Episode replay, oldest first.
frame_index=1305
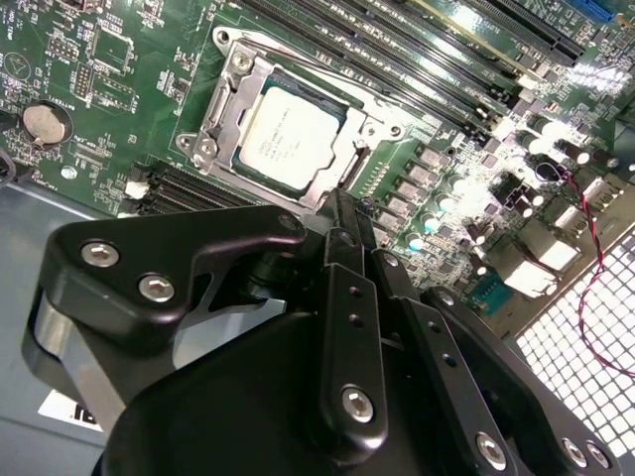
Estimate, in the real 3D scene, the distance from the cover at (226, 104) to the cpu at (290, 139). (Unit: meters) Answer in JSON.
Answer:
{"estimate_m": 0.035}
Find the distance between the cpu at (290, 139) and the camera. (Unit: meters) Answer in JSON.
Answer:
{"estimate_m": 0.196}
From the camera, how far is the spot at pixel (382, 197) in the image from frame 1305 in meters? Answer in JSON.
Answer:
{"estimate_m": 0.220}
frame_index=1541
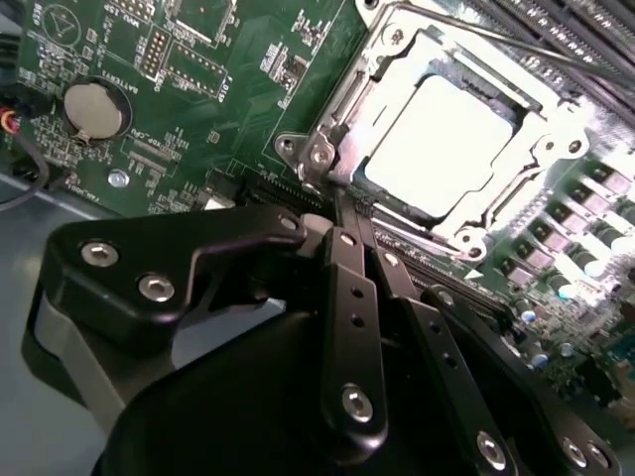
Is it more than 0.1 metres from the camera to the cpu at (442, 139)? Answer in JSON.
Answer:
{"estimate": true}
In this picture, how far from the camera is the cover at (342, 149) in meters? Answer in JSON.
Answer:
{"estimate_m": 0.143}
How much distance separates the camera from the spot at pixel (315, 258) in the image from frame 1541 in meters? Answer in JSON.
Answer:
{"estimate_m": 0.111}
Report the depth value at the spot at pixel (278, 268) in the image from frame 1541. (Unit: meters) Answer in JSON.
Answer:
{"estimate_m": 0.107}
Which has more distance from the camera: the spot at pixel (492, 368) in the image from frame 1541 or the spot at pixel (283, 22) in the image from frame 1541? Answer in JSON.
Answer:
{"estimate": "spot at pixel (283, 22) in the image from frame 1541"}
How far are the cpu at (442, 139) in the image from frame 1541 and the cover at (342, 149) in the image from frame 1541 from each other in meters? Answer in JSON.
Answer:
{"estimate_m": 0.035}
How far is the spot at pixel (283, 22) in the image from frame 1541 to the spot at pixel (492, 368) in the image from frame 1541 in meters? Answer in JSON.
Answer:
{"estimate_m": 0.121}
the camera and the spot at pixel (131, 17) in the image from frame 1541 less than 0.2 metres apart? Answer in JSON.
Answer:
{"estimate": true}
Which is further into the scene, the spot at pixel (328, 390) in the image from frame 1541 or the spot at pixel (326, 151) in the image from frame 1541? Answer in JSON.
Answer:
{"estimate": "spot at pixel (326, 151) in the image from frame 1541"}
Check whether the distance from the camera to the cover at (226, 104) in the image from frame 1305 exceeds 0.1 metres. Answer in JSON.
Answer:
{"estimate": true}
